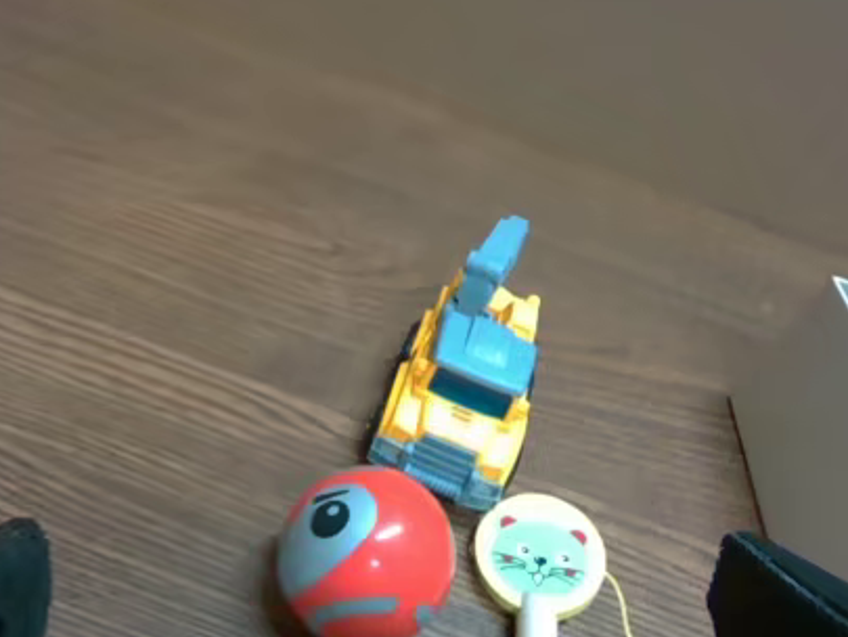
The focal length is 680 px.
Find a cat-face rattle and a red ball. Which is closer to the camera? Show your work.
Cat-face rattle: at (539, 550), depth: about 26.5 cm
Red ball: at (367, 560), depth: about 20.3 cm
Compare the depths: 20.3 < 26.5
Closer: red ball
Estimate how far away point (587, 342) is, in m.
0.403
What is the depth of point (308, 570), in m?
0.206
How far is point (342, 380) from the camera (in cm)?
32.8
